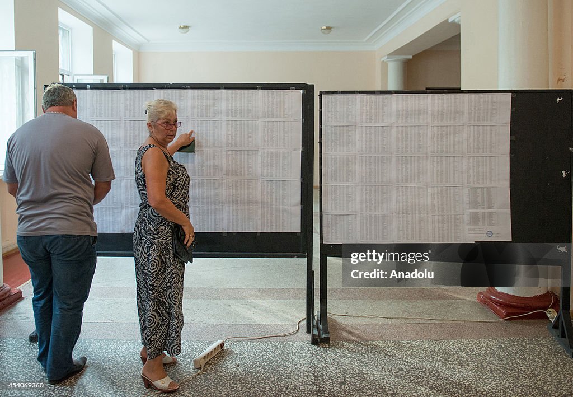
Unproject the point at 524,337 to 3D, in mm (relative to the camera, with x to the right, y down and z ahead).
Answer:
(1428, 836, 2951)

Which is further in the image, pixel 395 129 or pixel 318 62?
pixel 318 62

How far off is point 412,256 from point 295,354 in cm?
89

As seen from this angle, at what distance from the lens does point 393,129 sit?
9.44 ft

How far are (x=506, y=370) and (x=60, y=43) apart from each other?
24.7ft

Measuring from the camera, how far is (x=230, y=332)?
3053 millimetres

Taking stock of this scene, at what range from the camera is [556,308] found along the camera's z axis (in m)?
3.36

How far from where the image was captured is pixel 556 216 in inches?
113

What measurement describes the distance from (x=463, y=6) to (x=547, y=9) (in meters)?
2.80

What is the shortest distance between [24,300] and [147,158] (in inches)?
82.9

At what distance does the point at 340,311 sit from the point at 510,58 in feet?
6.89

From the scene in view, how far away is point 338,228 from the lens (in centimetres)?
292

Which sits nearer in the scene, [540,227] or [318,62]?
[540,227]

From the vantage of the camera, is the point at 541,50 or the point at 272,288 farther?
the point at 272,288

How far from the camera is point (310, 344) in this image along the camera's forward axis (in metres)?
2.84

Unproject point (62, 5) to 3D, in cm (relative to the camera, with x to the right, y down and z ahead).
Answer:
(-303, -261, 666)

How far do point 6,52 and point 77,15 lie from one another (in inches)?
129

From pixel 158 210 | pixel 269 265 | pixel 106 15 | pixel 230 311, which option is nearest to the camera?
pixel 158 210

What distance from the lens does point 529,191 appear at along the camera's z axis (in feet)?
9.47

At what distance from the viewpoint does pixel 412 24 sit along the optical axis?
319 inches

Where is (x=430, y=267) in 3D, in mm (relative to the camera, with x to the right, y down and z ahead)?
(954, 458, 3271)

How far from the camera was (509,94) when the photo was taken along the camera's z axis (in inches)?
112

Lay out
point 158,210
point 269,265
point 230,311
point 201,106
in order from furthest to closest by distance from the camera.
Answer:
point 269,265
point 230,311
point 201,106
point 158,210
